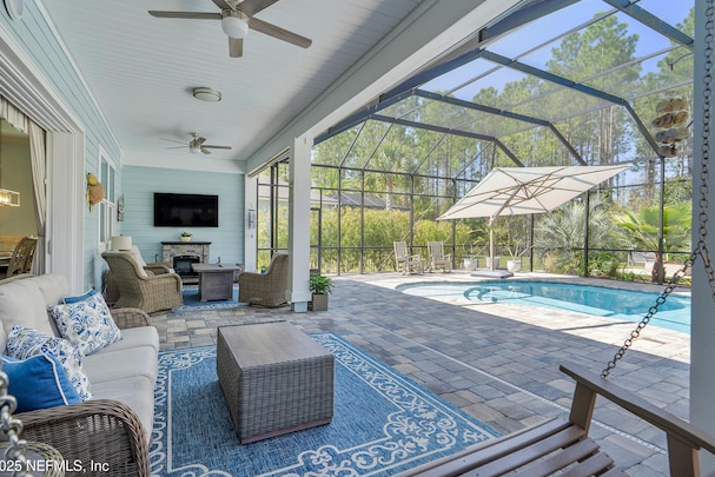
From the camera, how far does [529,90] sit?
779 cm

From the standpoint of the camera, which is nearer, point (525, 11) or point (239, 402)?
point (239, 402)

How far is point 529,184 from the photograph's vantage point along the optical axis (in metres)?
8.46

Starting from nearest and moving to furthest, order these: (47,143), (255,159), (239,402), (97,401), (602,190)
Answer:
(97,401), (239,402), (47,143), (255,159), (602,190)

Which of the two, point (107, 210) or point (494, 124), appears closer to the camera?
point (107, 210)

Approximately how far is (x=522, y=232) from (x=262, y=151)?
9.31 metres

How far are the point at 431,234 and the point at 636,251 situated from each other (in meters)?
5.45

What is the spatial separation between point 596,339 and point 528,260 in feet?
28.1

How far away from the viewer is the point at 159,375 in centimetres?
312

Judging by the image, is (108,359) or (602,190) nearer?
(108,359)

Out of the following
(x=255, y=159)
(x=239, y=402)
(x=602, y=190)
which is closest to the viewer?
(x=239, y=402)

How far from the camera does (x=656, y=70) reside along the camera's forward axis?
6860 mm

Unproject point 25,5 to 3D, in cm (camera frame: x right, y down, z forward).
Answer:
(-222, -156, 246)

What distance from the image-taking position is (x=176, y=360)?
3441 millimetres

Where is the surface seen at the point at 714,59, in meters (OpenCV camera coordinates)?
(1.41, -0.71, 1.47)

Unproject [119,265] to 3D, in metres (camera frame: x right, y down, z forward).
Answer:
(-3.25, 0.37, 5.04)

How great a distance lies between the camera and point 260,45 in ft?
11.5

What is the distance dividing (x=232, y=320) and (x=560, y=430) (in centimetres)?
436

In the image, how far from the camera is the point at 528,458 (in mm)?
1426

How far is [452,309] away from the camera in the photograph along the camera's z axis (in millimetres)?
6054

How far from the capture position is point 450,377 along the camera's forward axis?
3172 mm

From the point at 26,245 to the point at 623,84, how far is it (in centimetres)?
1036

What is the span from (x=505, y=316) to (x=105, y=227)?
636 cm
